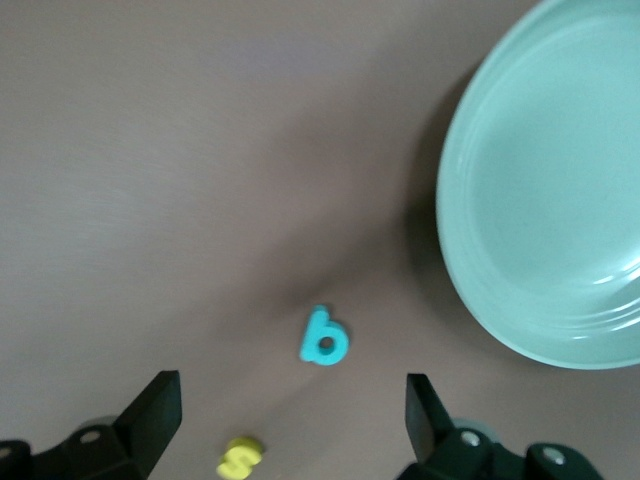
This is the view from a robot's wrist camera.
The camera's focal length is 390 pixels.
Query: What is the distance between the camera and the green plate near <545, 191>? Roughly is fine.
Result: 21 centimetres
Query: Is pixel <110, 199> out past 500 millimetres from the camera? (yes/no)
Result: no
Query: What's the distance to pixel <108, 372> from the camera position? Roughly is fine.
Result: 22 centimetres
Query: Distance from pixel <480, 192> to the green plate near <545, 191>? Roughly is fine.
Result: 4 centimetres
